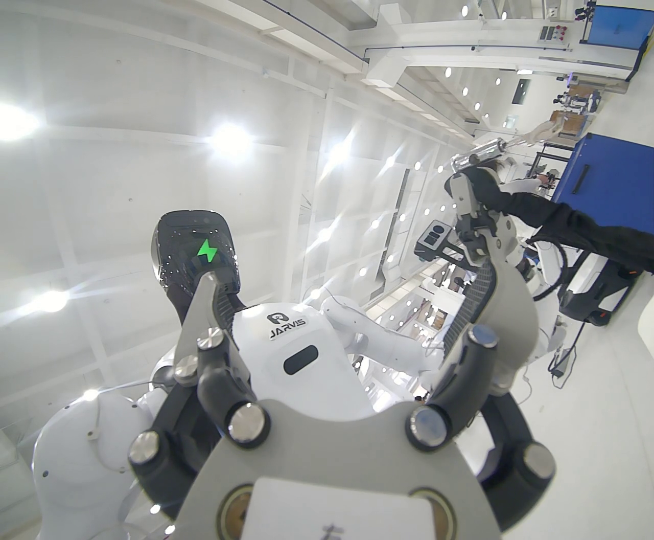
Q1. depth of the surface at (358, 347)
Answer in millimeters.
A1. approximately 629 mm

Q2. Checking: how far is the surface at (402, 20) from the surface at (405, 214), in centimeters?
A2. approximately 428 cm

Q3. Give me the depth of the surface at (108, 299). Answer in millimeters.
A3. approximately 3353 mm

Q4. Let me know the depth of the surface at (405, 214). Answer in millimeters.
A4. approximately 6991 mm

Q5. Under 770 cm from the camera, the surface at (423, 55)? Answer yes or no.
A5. yes

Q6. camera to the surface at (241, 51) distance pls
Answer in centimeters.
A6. approximately 335 cm

